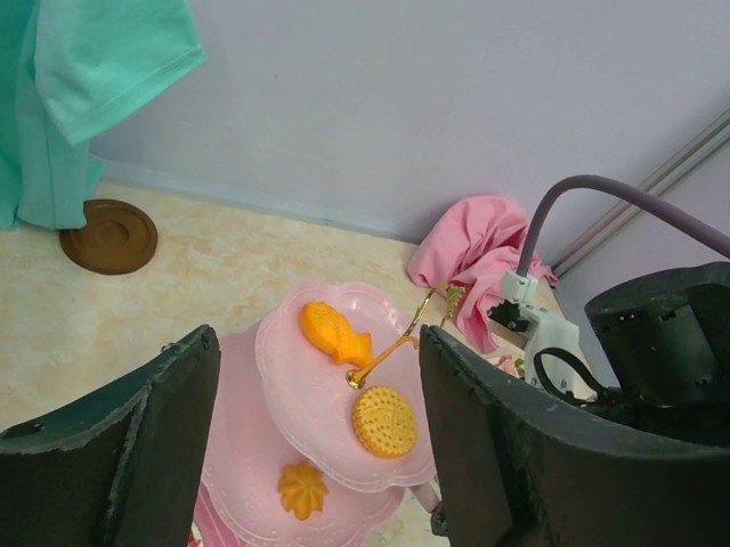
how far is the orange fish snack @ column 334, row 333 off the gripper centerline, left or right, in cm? Right: 1.1 centimetres
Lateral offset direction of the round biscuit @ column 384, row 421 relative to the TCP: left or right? Right
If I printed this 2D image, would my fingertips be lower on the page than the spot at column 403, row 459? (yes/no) No
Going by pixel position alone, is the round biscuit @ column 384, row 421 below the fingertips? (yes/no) Yes
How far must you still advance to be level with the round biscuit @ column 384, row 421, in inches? About 2.2 inches
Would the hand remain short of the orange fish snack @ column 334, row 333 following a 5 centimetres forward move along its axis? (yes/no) Yes
